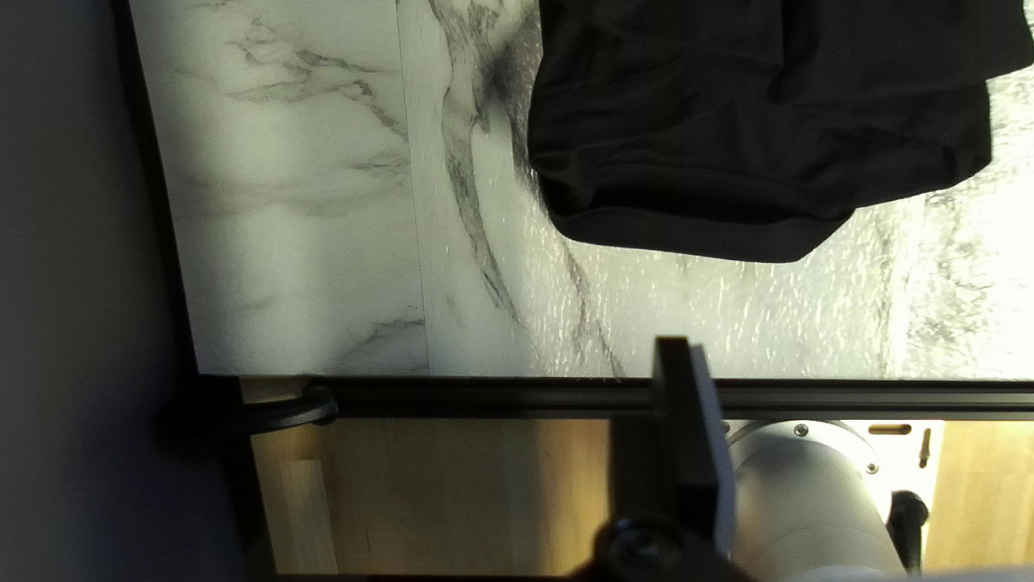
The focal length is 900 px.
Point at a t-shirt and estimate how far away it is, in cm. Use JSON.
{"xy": [774, 93], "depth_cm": 49.5}
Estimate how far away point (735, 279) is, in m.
0.561
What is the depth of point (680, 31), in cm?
47.8
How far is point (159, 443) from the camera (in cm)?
59.5
